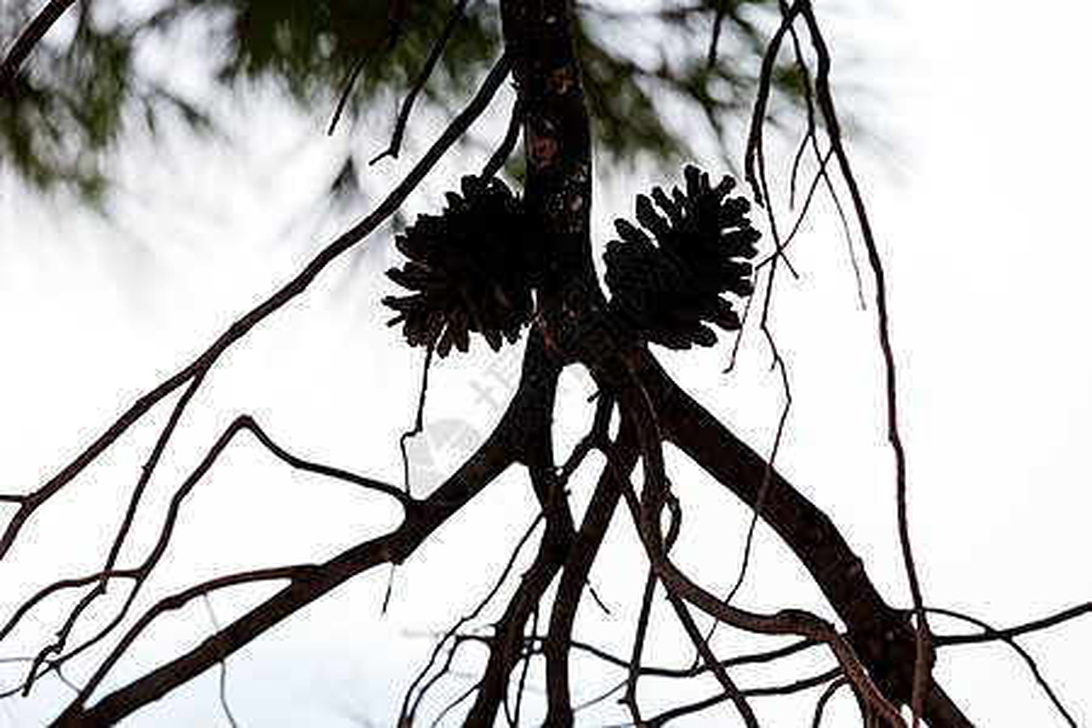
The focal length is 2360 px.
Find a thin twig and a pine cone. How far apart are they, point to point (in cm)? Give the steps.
Thin twig: at (418, 418), depth ≈ 95.2 cm
Pine cone: at (683, 263), depth ≈ 92.6 cm
Gap in the image plane ≈ 12.2 cm
Depth gap = 95.2 − 92.6 = 2.6 cm
Total distance = √(gap in the image plane² + depth gap²) = √(12.2² + 2.6²) = 12.5 cm
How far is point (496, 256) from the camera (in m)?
0.90
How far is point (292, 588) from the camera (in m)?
0.91
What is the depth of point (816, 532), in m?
0.96
